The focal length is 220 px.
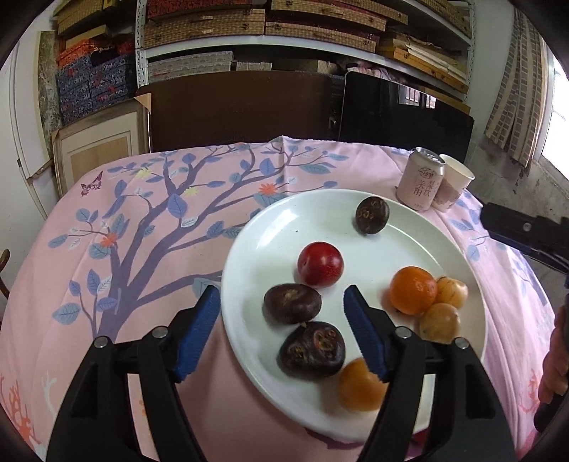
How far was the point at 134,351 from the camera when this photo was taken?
0.064 meters

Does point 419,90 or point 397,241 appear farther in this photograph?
point 419,90

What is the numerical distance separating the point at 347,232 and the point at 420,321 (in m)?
0.129

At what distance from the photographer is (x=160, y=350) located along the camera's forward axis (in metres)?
0.062

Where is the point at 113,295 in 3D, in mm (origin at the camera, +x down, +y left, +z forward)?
(61, 168, 164)

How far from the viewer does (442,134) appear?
3.043 feet

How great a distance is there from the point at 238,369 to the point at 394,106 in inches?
45.20

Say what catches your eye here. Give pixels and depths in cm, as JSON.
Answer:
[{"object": "black panel", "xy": [405, 113], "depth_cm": 84.5}, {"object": "white plate", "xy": [408, 227], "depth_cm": 23.9}, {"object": "red plum", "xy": [319, 264], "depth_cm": 16.9}]

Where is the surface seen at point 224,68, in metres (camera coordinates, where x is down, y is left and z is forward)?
(-0.748, 0.258, 0.753)

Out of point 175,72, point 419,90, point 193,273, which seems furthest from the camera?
point 419,90

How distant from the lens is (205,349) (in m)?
0.145

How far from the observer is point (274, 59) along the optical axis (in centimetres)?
83.8

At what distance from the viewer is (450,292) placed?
15.0 centimetres

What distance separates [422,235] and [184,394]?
293mm

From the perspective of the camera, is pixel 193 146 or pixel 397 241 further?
pixel 193 146

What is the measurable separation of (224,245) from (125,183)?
23.7 cm

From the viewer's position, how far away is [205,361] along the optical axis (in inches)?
5.44

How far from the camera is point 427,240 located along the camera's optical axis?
0.739 ft
